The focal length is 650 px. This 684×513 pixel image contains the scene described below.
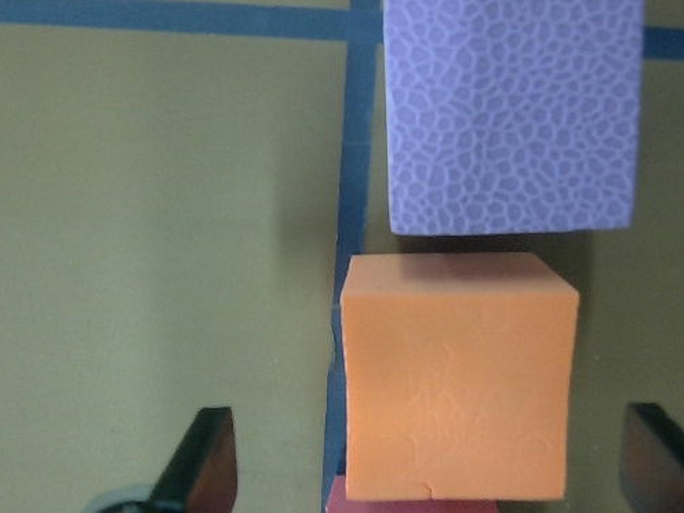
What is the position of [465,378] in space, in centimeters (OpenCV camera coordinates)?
(3.2, 3.2, 16.7)

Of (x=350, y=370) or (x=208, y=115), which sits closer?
(x=350, y=370)

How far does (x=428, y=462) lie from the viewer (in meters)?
0.174

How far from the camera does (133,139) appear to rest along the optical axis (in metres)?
0.223

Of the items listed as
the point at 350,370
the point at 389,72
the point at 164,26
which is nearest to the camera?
the point at 389,72

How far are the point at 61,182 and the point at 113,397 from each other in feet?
0.262

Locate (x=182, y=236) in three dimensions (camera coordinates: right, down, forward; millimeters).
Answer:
(-55, -7, 228)

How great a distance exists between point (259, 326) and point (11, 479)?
11.6 cm

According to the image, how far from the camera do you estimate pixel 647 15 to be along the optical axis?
0.658 feet

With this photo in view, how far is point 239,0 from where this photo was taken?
0.211 metres

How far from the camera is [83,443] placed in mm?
247

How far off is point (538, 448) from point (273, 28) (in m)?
0.152

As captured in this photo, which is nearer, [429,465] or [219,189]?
[429,465]

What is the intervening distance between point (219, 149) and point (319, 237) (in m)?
0.045

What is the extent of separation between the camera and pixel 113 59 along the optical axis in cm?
21.8

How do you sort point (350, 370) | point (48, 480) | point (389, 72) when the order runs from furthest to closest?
point (48, 480)
point (350, 370)
point (389, 72)

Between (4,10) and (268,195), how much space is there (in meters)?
0.104

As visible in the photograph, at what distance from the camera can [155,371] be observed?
0.239 meters

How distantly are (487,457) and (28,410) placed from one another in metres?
0.173

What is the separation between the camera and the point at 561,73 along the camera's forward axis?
0.479ft

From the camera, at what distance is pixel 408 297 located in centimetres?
16.3

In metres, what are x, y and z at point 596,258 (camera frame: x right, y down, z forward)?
(0.086, 0.001, 0.215)
